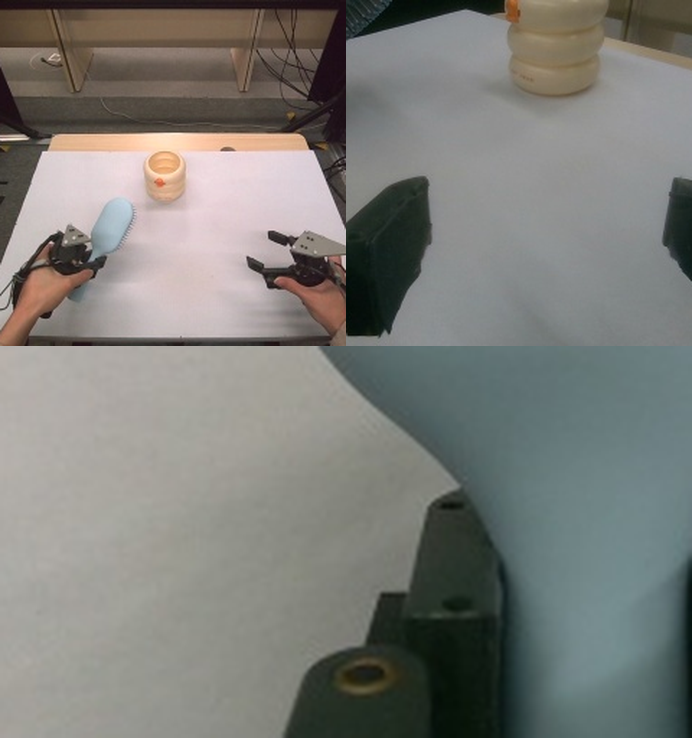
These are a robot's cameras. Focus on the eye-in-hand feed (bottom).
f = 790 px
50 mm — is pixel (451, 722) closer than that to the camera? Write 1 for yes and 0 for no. 0
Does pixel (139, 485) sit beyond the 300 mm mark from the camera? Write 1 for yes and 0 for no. 0
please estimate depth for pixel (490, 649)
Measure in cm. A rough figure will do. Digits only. 8
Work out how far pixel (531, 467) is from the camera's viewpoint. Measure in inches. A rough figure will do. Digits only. 3
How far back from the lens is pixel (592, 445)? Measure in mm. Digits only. 74
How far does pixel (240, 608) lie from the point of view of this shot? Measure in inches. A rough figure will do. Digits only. 6
